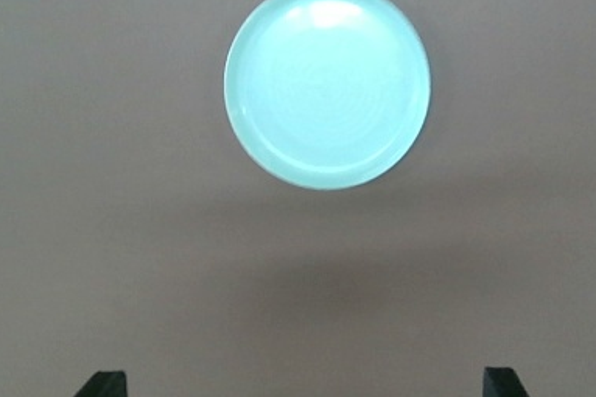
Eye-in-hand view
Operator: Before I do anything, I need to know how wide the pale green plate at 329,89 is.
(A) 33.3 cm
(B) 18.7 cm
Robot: (B) 18.7 cm
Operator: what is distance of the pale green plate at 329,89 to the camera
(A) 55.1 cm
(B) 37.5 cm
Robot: (A) 55.1 cm
